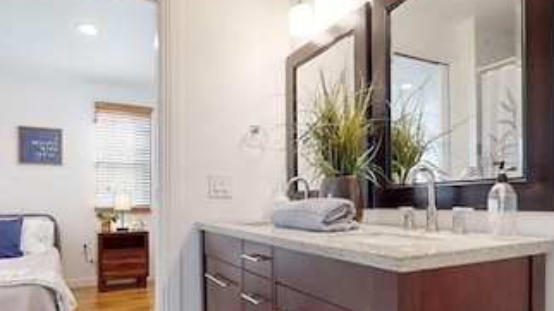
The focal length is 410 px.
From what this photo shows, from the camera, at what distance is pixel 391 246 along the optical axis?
923mm

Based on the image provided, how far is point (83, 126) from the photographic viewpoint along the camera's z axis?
15.3 ft

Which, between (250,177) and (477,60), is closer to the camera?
(477,60)

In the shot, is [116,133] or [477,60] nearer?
[477,60]

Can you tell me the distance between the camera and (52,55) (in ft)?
12.9

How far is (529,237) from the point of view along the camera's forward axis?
1.04m

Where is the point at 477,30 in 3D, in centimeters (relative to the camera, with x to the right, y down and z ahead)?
(64, -39, 131)

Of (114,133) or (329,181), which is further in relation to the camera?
(114,133)

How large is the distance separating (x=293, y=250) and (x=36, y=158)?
4097mm

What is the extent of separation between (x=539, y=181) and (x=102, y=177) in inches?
176

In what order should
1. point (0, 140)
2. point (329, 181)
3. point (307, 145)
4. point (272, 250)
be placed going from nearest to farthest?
point (272, 250) < point (329, 181) < point (307, 145) < point (0, 140)

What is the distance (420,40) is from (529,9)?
0.46 meters

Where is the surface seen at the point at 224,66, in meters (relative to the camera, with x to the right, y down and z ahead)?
(-0.26, -0.45, 2.23)

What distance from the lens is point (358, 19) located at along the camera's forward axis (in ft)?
6.06

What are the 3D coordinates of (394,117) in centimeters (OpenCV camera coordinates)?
(48, -14, 164)

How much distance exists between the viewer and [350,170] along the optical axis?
167 centimetres

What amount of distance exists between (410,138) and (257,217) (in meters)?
0.99

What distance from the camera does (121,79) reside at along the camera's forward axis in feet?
15.1

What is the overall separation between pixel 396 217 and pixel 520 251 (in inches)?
25.9

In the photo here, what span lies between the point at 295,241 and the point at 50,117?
419 cm

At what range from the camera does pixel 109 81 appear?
15.3ft

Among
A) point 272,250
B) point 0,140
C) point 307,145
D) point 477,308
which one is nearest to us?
point 477,308

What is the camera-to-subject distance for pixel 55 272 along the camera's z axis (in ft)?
9.62
